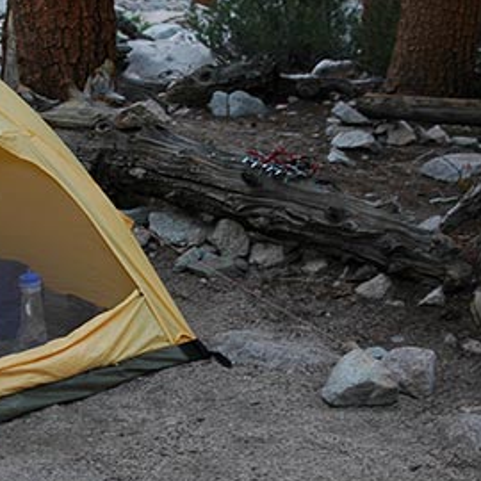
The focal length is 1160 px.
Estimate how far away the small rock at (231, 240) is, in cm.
651.2
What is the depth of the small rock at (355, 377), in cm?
480.9
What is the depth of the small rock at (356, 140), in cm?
824.2
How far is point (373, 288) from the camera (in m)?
5.94
